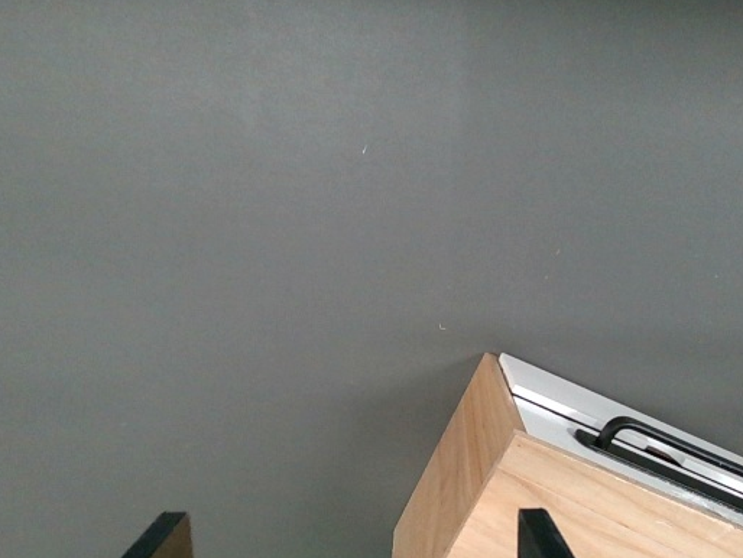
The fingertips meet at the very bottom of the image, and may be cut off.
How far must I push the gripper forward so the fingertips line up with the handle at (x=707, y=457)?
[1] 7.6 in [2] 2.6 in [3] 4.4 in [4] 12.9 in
4
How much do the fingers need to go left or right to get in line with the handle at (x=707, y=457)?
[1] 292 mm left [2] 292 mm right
2
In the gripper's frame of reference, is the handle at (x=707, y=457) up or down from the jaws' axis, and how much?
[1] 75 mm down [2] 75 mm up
1
